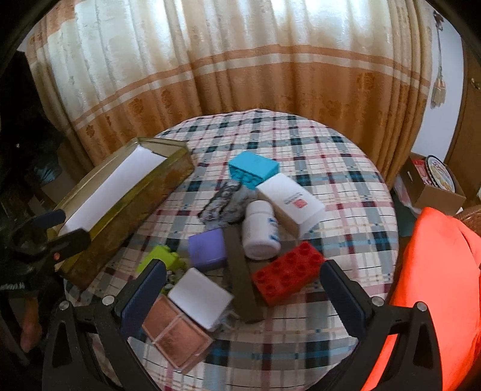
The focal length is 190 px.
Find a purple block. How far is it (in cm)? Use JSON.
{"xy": [207, 253], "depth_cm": 17.7}
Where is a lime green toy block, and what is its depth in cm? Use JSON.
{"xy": [161, 253], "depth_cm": 17.0}
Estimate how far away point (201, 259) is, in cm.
17.4
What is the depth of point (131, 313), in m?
0.061
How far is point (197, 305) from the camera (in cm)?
13.9
